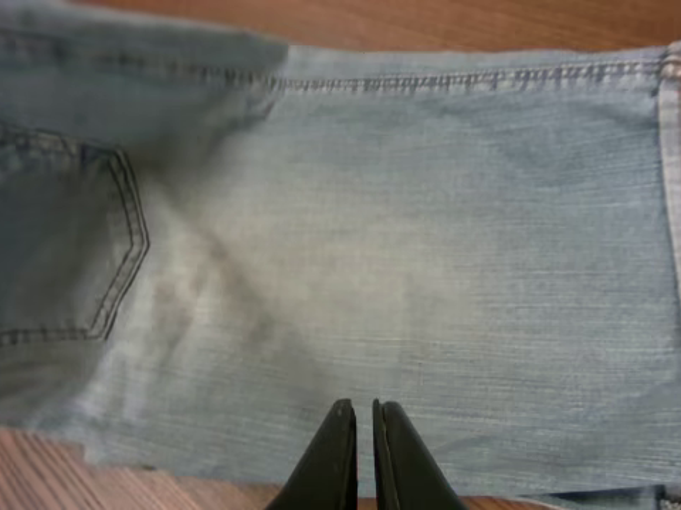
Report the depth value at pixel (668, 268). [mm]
193 mm
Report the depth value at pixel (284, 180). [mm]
278 mm
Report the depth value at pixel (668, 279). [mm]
192 mm
